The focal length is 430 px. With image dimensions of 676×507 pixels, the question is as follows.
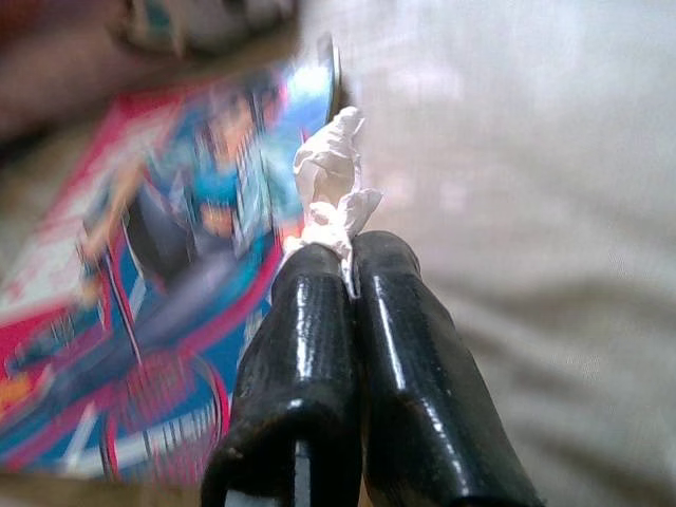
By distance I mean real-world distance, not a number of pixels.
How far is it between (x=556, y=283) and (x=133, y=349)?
0.404ft

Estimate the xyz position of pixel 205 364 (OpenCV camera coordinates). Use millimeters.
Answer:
(-37, 32, 117)

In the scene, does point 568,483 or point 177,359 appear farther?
point 177,359

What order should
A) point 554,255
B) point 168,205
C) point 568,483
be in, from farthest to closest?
point 168,205 > point 554,255 > point 568,483

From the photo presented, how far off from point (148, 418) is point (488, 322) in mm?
94

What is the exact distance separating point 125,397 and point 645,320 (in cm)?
13.8

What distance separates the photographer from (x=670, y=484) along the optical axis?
0.085 m

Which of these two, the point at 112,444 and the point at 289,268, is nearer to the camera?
the point at 289,268

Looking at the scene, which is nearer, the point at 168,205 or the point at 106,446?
the point at 106,446

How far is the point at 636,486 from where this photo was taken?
85 millimetres

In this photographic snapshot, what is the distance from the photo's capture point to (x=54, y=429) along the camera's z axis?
0.123 metres

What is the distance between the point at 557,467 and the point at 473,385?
0.137 ft

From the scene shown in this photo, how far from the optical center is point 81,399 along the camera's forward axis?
0.412 ft

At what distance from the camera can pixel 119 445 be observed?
113 millimetres

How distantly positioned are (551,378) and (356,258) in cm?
5.4

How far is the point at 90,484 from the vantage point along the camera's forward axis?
0.373ft

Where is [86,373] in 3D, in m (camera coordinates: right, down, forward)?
(-0.078, 0.038, 0.131)

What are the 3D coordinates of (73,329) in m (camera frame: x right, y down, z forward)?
(-0.090, 0.026, 0.143)

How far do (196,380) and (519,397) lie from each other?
0.271 feet

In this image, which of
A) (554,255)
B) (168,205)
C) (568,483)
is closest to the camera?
(568,483)

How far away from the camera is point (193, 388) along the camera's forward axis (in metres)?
0.115

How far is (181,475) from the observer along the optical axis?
4.12 inches

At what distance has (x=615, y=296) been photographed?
0.105 metres
